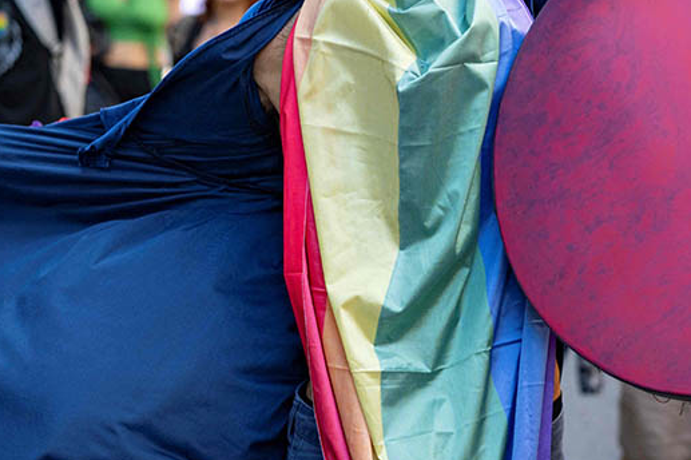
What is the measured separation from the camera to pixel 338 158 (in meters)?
2.34

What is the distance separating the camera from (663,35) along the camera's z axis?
2.18 meters

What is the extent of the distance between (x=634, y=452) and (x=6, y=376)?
2165mm

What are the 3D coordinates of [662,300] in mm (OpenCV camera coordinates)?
(427, 94, 2139)

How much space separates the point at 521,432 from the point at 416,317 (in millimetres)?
229

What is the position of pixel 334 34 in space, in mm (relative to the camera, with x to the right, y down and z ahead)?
(-16, -296, 2383)

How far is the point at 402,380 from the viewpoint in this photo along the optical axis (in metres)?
2.28

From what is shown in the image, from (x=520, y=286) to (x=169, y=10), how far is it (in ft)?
14.4

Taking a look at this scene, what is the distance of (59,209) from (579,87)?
97cm

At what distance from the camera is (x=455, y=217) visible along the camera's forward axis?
7.66ft

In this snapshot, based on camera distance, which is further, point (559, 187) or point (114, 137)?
point (114, 137)

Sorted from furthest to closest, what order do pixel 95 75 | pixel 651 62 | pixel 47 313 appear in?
1. pixel 95 75
2. pixel 47 313
3. pixel 651 62

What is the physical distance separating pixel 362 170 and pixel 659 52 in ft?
1.53

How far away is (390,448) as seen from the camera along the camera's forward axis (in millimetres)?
2256

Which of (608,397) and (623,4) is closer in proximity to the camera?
(623,4)

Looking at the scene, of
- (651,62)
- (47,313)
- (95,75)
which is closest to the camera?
(651,62)

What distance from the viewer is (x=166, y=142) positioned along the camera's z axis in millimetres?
2623

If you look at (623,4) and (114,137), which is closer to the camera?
(623,4)

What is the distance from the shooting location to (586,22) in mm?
2253

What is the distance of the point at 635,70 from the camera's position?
7.21ft

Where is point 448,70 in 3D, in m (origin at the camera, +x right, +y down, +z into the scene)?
(0.15, -0.24, 2.34)

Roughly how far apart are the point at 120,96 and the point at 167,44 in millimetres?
533

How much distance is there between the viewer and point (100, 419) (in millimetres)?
2475
